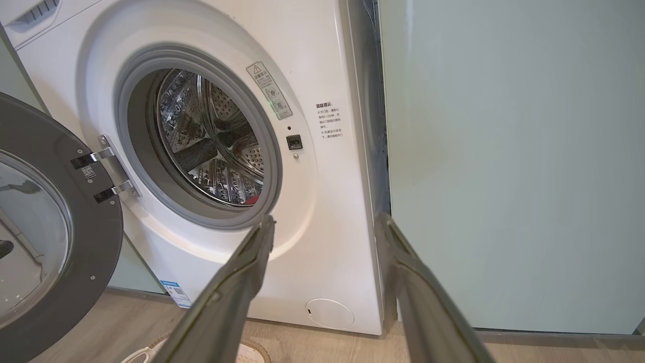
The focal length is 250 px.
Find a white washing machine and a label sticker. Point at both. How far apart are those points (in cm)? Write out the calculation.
White washing machine: at (269, 97), depth ≈ 35.0 cm
Label sticker: at (258, 72), depth ≈ 33.8 cm
Offset across the image ≈ 3.3 cm
Depth offset = 35.0 − 33.8 = 1.2 cm
Total distance = √(offset across the image² + depth offset²) = √(3.3² + 1.2²) = 3.5 cm
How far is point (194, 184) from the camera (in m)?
0.584
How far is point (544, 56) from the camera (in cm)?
25.0
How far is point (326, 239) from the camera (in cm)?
43.5
